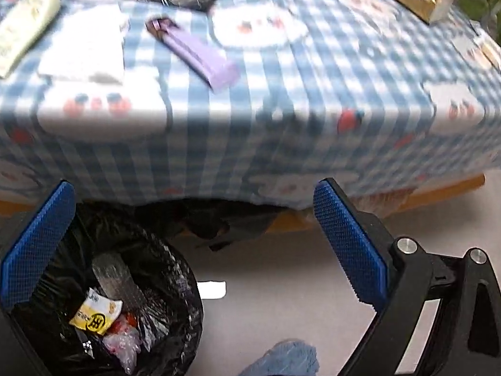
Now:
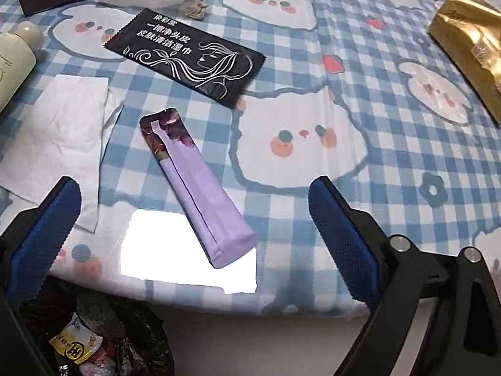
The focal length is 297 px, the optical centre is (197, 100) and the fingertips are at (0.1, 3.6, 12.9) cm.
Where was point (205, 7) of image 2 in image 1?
out of view
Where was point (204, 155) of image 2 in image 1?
[192, 36]
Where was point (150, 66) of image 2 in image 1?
[145, 0]
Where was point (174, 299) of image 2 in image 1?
[188, 117]
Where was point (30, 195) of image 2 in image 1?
[69, 73]
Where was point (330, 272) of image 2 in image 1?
[299, 89]
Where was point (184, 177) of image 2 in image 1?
[182, 43]
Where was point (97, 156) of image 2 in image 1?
[119, 41]
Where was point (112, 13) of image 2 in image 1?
out of view
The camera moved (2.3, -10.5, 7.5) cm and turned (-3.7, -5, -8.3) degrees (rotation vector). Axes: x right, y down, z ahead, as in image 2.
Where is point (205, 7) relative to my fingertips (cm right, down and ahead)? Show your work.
Same point in image 1: out of view, so can't triangulate
Depth by eye: about 25.7 cm
Right of the camera: about 0.7 cm
Down from the camera: about -8.4 cm
Offset = (right, down, depth) - fingertips = (0.7, -8.4, 25.7) - (0.1, 3.6, 12.9) = (0.6, -12.0, 12.8) cm
Between the fingers? no
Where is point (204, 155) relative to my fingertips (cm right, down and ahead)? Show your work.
Same point in image 1: (192, 36)
Lens distortion: small
With the camera's turn undone = (192, 36) rotated by (3.7, 5, 8.3) degrees = (229, 17)
Shift in y = 17 - 155 = -138 px
Pixels from centre = 17 - 100 = -83 px
Depth = (focal length * move down - pixels from centre * move ahead) / shift = (297 * (-10.5) - (-83) * 7.5) / (-138) = (-3118.5 - (-622.5)) / (-138) = -2496 / (-138) = 18.1 cm
Right of the camera = (x - centre x) * depth / focal length = (204 - 197) * 18.1 / 297 = 0.4 cm
Down from the camera = (y - centre y) * depth / focal length = (155 - 100) * 18.1 / 297 = 3.4 cm
Offset = (right, down, depth) - fingertips = (0.4, 3.4, 18.1) - (0.1, 3.6, 12.9) = (0.3, -0.2, 5.2) cm
Between the fingers? no
